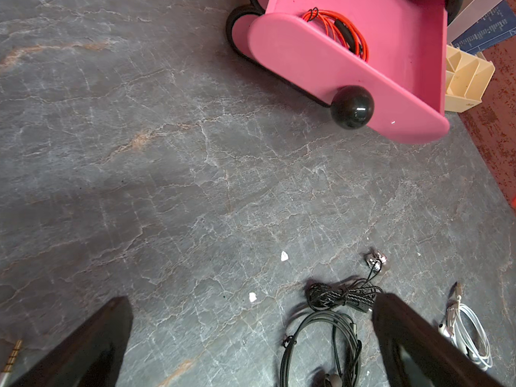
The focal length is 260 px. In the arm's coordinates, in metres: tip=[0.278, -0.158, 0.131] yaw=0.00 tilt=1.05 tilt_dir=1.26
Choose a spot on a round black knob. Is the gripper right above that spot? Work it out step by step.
Round black knob: pixel (353, 104)
Spot straight below the gripper: (177, 310)
Error right in the image ≈ 0.078 m
Error up in the image ≈ 0.118 m
Image right, in the arm's axes = (cos(yaw), sin(yaw)) = (cos(0.00), sin(0.00)) = (1.000, 0.000)
Image up, in the arm's axes = (-sin(yaw), cos(yaw)) = (0.000, 1.000)
Move = error right × image right + error up × image up = 0.078 × (1.000, 0.000) + 0.118 × (0.000, 1.000) = (0.078, 0.118) m
Goal = tip + move = (0.278, -0.158) + (0.078, 0.118) = (0.356, -0.040) m
Distance to move = √(0.078² + 0.118²) = 0.141 m
Lined up (within 0.02 m)? 0.141 ≥ 0.02, so no
